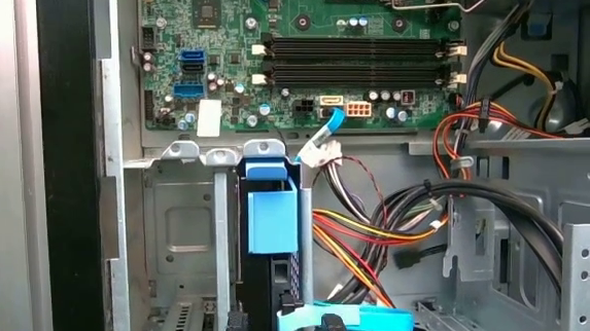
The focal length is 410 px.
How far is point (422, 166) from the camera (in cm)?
33.4
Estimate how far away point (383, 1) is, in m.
0.31
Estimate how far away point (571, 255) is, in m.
0.18
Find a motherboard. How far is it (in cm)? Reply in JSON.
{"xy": [271, 20], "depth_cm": 30.3}
